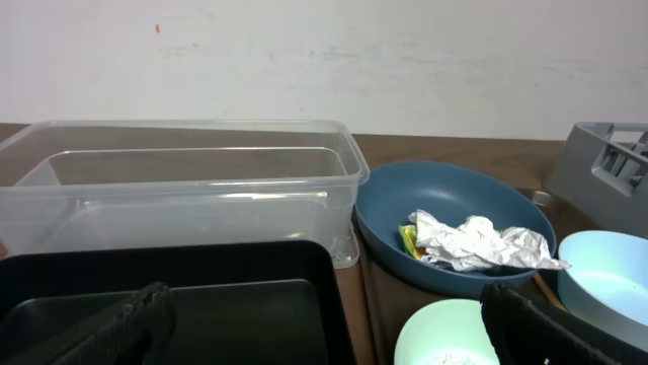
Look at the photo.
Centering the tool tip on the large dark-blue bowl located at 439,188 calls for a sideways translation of 147 mm right.
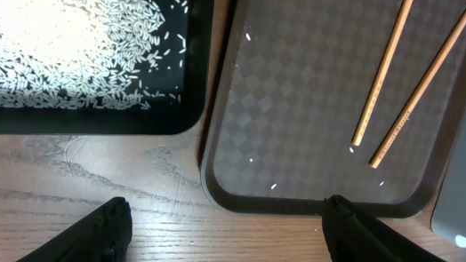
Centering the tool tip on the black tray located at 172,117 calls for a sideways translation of 42 mm left.
